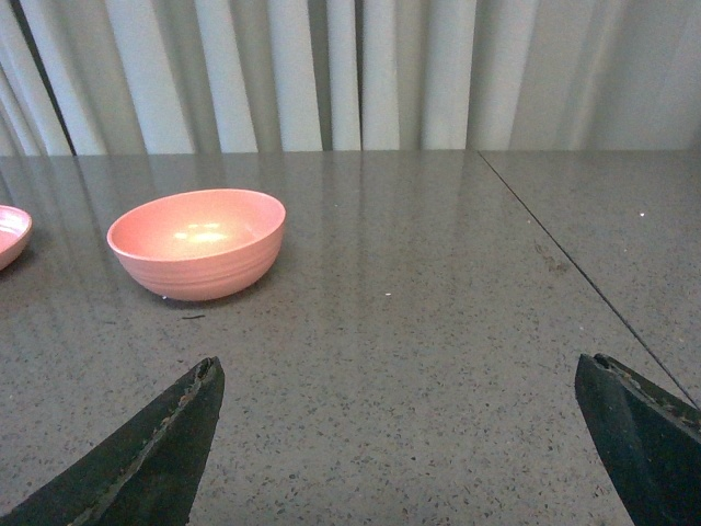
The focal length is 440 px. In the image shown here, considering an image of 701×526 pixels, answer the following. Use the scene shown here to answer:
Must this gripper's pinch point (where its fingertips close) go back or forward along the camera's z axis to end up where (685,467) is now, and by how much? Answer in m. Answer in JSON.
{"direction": "back", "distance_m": 0.029}

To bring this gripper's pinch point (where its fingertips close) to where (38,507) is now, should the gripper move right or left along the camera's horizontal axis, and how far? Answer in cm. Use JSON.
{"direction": "left", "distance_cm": 5.0}

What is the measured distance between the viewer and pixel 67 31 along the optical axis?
0.64 metres

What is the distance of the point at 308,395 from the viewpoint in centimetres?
25.5

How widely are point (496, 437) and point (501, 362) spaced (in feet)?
0.20

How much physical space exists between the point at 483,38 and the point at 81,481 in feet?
2.42

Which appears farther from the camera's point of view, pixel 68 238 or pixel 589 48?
pixel 589 48

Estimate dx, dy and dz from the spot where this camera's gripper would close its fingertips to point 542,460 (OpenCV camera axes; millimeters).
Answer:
(87, 73, 115)

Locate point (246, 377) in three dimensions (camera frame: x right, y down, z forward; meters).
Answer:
(-0.064, 0.067, 0.268)

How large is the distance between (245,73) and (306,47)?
0.10 meters

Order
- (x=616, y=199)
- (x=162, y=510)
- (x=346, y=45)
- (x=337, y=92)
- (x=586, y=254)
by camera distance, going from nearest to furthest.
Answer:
1. (x=162, y=510)
2. (x=586, y=254)
3. (x=616, y=199)
4. (x=346, y=45)
5. (x=337, y=92)

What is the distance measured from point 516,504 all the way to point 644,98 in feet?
2.43

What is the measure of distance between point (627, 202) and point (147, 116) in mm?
699

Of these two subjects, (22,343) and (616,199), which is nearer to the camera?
(22,343)

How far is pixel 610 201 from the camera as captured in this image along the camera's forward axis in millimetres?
514

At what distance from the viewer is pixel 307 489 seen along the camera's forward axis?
0.668ft

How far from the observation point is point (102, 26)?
2.100ft

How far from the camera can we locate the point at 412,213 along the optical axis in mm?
491

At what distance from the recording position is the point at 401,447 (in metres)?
0.22

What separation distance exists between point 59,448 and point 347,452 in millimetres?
150

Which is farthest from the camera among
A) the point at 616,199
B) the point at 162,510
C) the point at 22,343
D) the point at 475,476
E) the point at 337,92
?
the point at 337,92

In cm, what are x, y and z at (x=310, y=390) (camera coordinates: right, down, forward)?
(-2.4, 7.2, 25.7)

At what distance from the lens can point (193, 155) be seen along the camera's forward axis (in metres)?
0.71

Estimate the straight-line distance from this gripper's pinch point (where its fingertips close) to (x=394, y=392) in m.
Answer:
0.16

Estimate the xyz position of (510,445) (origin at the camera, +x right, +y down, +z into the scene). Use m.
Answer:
(0.082, 0.091, 0.223)

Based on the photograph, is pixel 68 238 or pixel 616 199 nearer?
pixel 68 238

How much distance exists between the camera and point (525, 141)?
0.73 m
